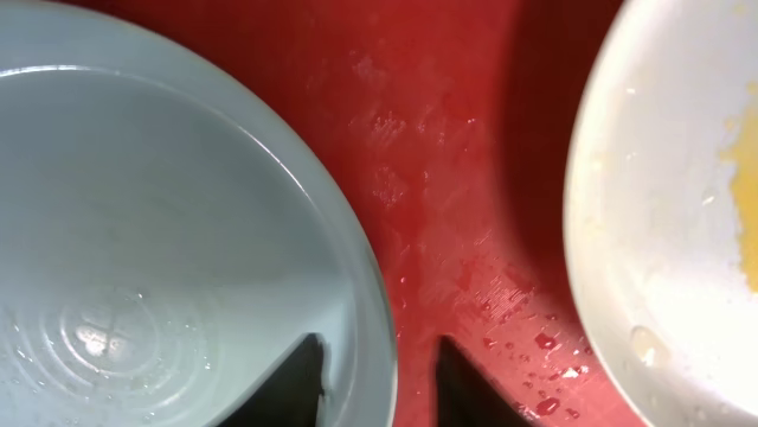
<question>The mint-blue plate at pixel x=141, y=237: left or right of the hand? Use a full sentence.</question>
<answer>In this image, the mint-blue plate at pixel x=141, y=237 sits on the gripper's left.</answer>
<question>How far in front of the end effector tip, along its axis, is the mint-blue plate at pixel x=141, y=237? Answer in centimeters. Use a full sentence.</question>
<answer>To be level with the mint-blue plate at pixel x=141, y=237, the gripper must still advance 2.9cm.</answer>
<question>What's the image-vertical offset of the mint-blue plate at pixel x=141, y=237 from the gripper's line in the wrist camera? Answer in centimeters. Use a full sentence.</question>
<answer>The up/down move of the end effector in its own frame that lines it up with the mint-blue plate at pixel x=141, y=237 is 1.7cm up.</answer>
